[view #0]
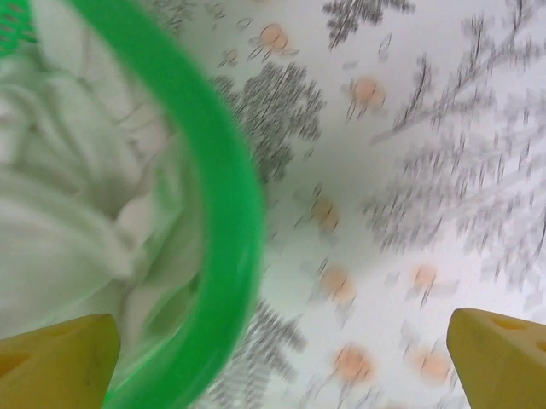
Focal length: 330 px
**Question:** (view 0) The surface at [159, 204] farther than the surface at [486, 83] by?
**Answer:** Just about 46 mm.

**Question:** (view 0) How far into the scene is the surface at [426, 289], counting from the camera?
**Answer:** Looks like 154 mm.

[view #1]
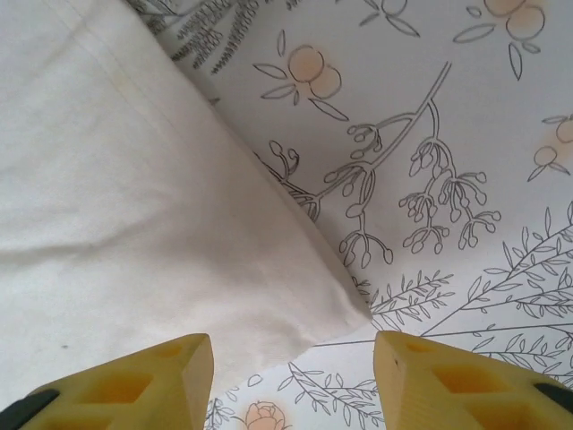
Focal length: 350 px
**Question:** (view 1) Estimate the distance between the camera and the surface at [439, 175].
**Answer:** Estimated at 108 mm.

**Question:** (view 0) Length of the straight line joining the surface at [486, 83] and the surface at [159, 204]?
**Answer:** That's roughly 170 mm.

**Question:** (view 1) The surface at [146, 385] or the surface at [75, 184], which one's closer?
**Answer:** The surface at [146, 385] is closest.

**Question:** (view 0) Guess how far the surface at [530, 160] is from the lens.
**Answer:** Roughly 137 mm from the viewpoint.

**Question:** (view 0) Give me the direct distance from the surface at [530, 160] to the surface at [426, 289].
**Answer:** Straight line: 70 mm.

